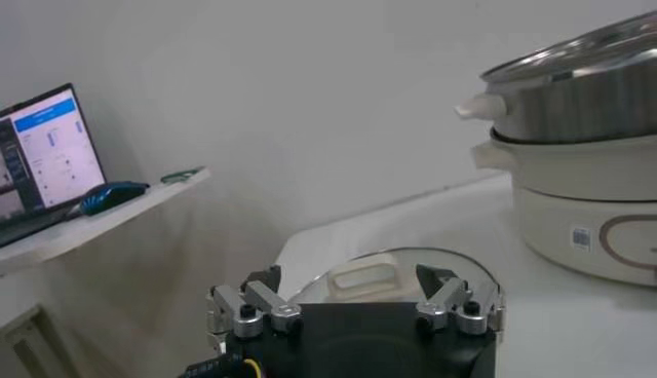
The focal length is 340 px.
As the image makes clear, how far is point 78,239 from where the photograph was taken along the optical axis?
386 millimetres

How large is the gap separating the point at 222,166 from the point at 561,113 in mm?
682

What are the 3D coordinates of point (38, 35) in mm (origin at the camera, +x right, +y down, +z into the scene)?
(-681, -372, 789)

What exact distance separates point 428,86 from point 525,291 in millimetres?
446

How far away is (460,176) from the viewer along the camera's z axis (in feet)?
2.332

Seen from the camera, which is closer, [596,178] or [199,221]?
[596,178]

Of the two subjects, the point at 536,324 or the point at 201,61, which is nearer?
the point at 536,324

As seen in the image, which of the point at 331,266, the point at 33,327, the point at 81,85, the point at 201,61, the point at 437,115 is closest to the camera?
the point at 331,266

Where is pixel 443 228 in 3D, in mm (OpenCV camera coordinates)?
(191, 56, 560)

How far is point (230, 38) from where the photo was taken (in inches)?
28.06

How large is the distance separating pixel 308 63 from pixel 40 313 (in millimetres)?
1138

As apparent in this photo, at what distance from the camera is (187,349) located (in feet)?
3.241

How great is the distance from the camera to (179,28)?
0.726m

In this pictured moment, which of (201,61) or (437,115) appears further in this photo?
(201,61)

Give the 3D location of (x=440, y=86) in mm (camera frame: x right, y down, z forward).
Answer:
(222, -212, 667)

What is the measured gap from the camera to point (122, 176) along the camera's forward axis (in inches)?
33.76

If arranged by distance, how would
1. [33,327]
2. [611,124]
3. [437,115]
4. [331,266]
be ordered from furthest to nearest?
[33,327]
[437,115]
[331,266]
[611,124]

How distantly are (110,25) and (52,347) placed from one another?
3.355 ft

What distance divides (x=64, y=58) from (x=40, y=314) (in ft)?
2.626

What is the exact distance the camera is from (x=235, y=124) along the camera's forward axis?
76.7 cm

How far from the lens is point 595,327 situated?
28.7cm

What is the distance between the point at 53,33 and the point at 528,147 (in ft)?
3.292

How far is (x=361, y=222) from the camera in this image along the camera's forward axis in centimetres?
71.5
